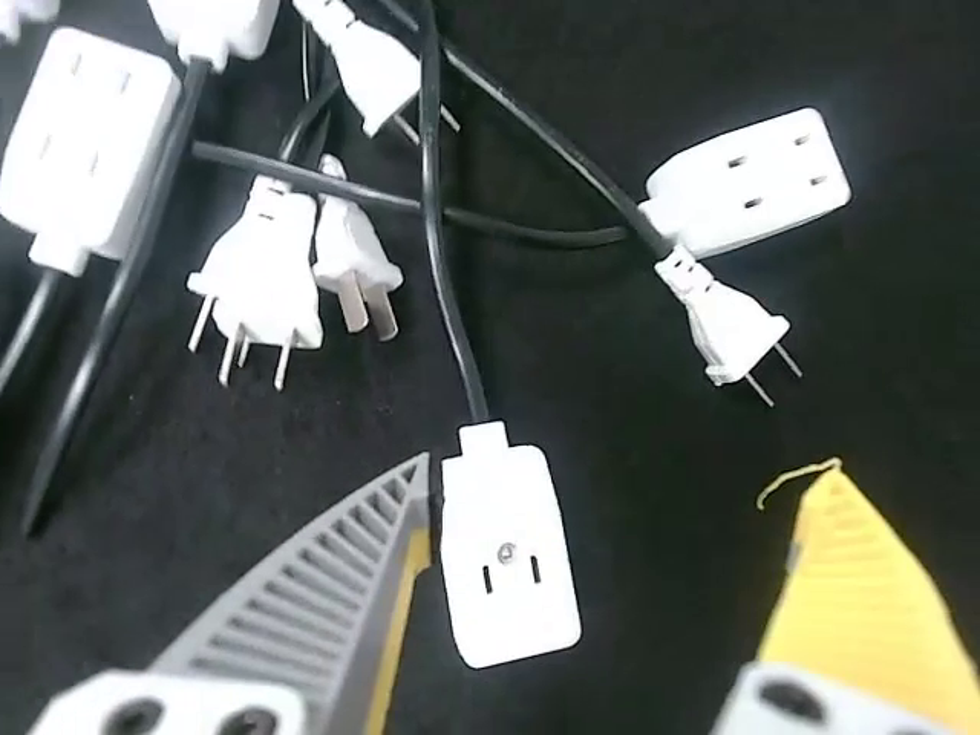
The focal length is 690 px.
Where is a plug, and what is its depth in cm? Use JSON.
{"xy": [728, 328], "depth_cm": 19.0}
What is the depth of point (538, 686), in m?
0.186
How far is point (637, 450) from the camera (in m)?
0.198
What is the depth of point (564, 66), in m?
0.211
